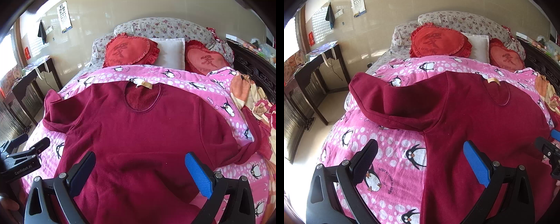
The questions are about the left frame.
**Question:** Do you think the pink penguin blanket at <198, 82> or the white pillow at <171, 51> is closer to the camera?
**Answer:** the pink penguin blanket

**Question:** How much is the distance from the point at <120, 37> to the pink penguin blanket at <198, 82>?
**Answer:** ~71.2 cm

**Question:** Compared to the point at <151, 82>, how much farther from the lens is the point at <151, 58>?
**Answer:** ~25.6 cm

**Question:** Farther one, the point at <209, 164> or the point at <183, 97>?
**Answer:** the point at <183, 97>

**Question:** Find the distance between the point at <182, 59> and the camera.
**Answer:** ~63.6 cm

